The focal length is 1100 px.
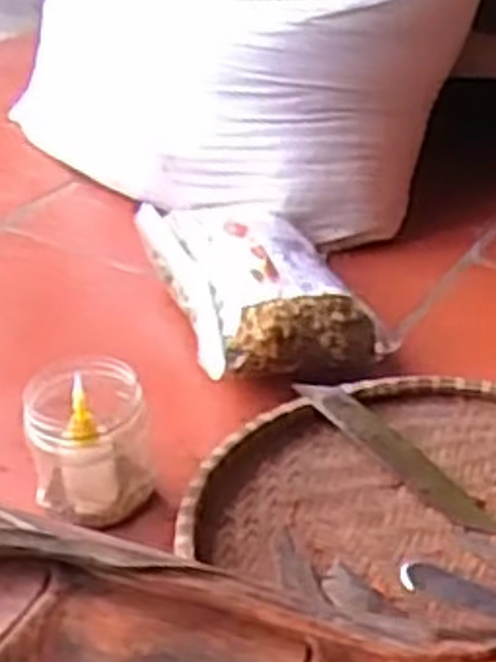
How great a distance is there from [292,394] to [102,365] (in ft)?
0.522

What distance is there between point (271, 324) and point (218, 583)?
486 millimetres

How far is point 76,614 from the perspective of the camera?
0.333 meters

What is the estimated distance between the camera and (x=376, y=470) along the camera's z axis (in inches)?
29.33

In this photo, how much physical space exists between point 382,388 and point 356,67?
0.342 m

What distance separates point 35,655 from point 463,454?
492 millimetres

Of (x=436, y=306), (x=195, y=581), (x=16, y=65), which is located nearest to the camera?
(x=195, y=581)

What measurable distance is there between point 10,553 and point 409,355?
1.887 ft

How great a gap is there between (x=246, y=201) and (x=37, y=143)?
0.332m

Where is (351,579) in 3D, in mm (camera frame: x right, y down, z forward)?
(62, 150, 663)

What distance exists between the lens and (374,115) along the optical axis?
3.287 ft

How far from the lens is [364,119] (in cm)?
100.0

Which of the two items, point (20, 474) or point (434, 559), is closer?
point (434, 559)

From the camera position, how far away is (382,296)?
992mm

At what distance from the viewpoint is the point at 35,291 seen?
98.4cm

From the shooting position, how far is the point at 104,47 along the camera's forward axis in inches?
45.43

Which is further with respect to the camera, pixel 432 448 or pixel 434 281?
pixel 434 281

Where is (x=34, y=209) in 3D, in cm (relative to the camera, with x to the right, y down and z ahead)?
(-21.1, -12.1, 112.0)

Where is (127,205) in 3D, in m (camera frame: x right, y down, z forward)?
(-0.118, -0.123, 1.102)

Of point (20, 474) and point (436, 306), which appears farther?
point (436, 306)

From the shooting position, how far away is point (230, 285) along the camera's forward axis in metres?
0.844

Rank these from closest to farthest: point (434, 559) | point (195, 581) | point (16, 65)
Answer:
point (195, 581)
point (434, 559)
point (16, 65)

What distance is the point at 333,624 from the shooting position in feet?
1.065
